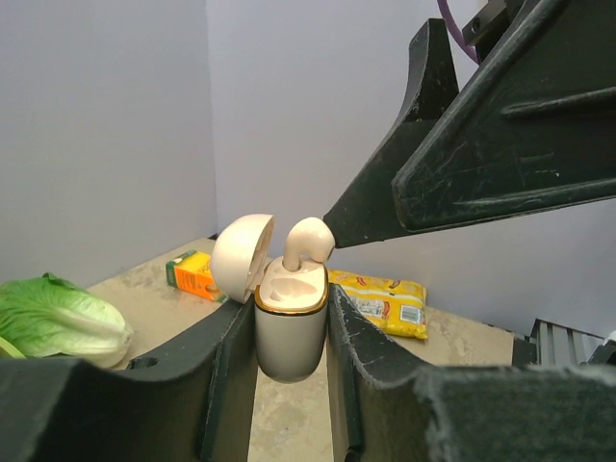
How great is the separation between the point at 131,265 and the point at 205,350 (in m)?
0.77

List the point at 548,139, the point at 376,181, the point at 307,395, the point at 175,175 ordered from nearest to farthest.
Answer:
1. the point at 548,139
2. the point at 376,181
3. the point at 307,395
4. the point at 175,175

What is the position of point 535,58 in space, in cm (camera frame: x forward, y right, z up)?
(8.9, 5.3, 4.2)

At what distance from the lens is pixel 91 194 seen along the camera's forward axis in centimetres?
65.4

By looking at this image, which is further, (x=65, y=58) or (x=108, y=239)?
(x=108, y=239)

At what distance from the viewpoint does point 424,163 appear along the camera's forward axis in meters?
0.08

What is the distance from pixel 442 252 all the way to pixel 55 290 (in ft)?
2.04

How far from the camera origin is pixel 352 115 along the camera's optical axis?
69.5 centimetres

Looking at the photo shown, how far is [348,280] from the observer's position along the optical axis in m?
0.72

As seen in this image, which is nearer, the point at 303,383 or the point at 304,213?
the point at 303,383

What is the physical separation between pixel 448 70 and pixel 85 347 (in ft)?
1.68

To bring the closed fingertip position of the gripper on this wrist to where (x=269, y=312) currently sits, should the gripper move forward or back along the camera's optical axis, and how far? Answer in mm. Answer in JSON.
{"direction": "back", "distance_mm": 42}

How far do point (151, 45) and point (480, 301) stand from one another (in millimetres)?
770

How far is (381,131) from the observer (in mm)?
680

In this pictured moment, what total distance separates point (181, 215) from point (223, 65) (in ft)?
1.11

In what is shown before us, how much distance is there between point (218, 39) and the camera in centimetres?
78.6

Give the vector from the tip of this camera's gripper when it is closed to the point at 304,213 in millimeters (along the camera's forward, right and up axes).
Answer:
(672, -13, 70)

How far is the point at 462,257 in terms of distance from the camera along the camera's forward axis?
2.237 ft

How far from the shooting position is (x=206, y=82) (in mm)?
820

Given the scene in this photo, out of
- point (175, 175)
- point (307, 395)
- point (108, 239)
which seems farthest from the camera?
point (175, 175)

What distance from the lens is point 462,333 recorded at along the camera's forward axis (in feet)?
2.04

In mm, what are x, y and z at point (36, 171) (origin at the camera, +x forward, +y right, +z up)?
(567, -425, 95)

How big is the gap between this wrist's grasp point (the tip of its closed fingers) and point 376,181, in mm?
57

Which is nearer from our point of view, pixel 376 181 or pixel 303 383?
pixel 376 181

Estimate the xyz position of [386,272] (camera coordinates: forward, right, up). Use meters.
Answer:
(0.769, 0.148, -0.079)

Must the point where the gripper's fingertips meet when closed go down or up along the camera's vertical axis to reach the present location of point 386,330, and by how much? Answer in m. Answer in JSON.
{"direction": "down", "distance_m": 0.131}

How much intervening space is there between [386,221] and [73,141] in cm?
63.4
